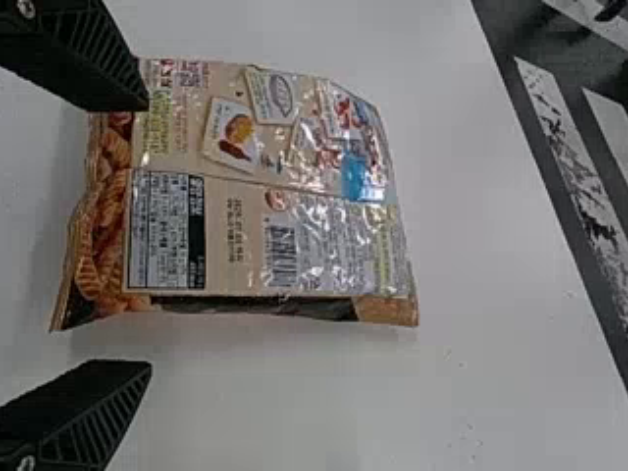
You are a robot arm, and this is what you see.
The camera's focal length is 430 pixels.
length (the black-and-white barcode)	3 centimetres
the black-and-white barcode - width	2 centimetres
distance from camera to the black-and-white barcode	23 centimetres
